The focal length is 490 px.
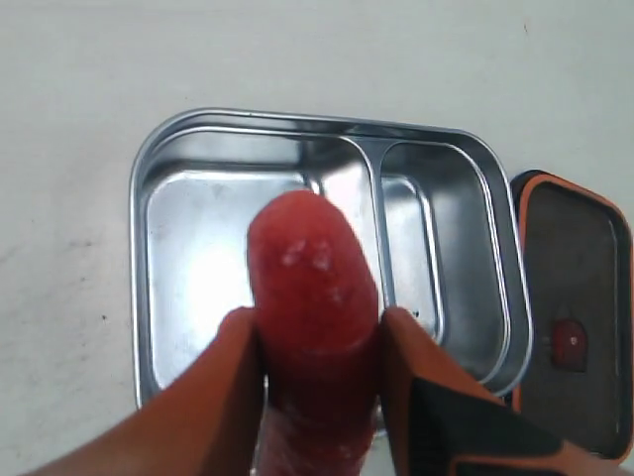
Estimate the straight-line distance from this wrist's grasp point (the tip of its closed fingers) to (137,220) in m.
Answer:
0.110

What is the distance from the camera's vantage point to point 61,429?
22.0 cm

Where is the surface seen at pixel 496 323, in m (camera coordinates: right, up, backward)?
(0.112, -0.067, -0.304)

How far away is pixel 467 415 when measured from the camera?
7.3cm

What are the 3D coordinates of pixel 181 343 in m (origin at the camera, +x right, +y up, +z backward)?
(-0.069, -0.065, -0.251)

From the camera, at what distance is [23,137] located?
0.232 m

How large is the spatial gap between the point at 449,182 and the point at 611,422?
251 mm

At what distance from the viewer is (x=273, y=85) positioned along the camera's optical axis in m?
0.305

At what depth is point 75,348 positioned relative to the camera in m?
0.227

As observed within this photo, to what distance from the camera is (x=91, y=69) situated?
252 mm

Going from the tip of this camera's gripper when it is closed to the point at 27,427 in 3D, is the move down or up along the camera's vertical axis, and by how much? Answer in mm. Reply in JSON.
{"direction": "down", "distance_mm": 60}

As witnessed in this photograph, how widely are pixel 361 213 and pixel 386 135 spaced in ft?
0.153

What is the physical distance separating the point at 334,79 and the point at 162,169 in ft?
0.446

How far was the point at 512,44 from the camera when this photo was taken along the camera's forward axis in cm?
43.1

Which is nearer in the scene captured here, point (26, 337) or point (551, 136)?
point (26, 337)

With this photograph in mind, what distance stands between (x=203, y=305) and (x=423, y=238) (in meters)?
0.161

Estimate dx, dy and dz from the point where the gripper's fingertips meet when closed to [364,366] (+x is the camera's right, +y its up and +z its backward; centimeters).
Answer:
(0.7, 0.5, 3.2)

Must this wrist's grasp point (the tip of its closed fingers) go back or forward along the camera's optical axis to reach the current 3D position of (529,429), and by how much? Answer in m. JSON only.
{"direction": "back", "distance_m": 0.050}

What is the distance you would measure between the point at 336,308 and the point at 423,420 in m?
0.029

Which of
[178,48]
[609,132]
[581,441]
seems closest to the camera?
[178,48]

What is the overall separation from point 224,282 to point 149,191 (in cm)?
6.2

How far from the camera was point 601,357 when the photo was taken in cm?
40.4

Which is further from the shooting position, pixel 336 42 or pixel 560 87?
pixel 560 87

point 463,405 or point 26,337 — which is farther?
point 26,337

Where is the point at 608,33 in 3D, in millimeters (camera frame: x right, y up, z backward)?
(306, 190, -515)

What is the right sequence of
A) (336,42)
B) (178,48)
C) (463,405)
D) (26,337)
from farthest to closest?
(336,42) > (178,48) > (26,337) > (463,405)

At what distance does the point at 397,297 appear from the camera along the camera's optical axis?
32.3 cm
